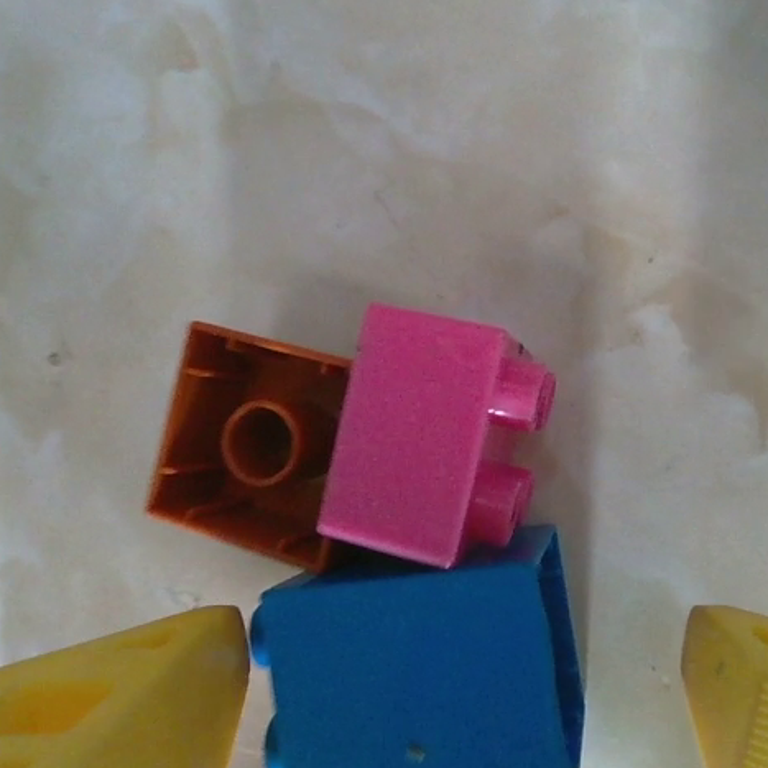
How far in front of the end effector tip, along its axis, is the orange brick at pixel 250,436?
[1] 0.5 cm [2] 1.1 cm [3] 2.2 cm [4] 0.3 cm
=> 3
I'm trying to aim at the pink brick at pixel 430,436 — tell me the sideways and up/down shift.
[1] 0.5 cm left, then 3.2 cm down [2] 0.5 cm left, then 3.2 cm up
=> 2
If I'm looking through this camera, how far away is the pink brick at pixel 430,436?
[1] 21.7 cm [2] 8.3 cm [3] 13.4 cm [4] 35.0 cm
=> 2
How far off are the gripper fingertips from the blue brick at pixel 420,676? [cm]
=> 1.2 cm
